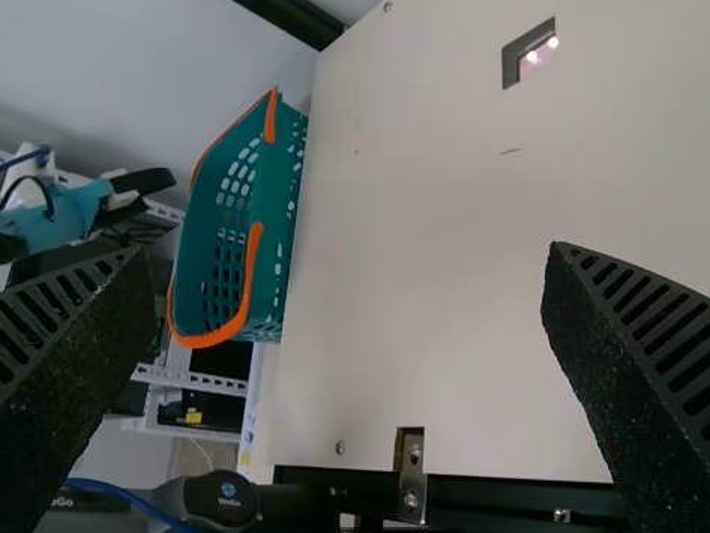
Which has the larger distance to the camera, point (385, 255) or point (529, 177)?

point (385, 255)

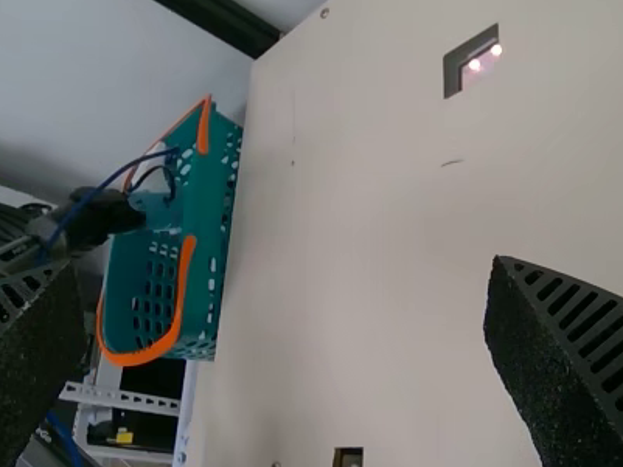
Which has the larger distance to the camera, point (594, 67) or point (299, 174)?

point (299, 174)

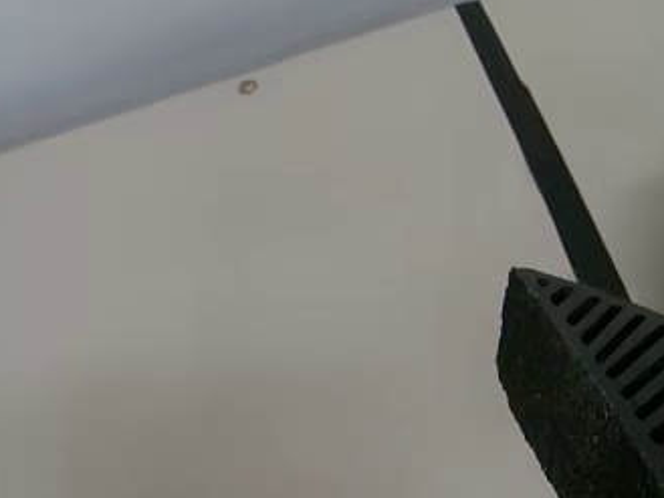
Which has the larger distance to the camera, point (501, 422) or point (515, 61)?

point (515, 61)

